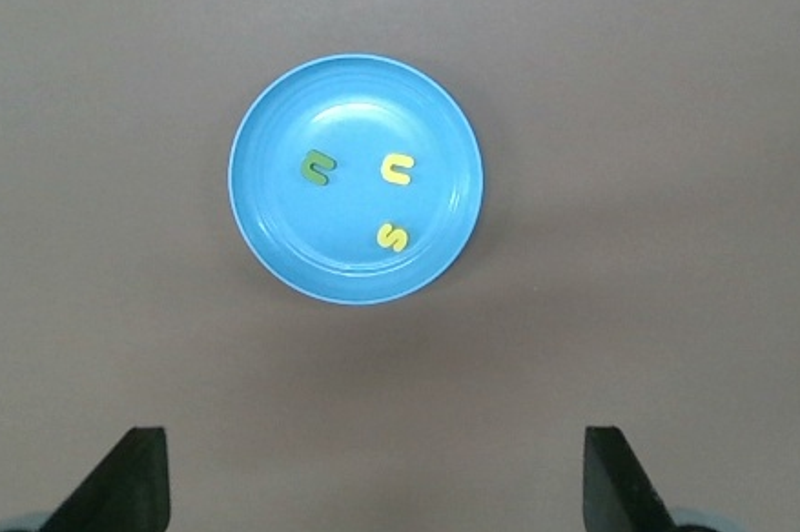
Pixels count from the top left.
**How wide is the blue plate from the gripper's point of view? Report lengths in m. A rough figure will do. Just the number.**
0.20

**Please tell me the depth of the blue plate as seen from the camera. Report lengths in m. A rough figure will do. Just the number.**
0.57

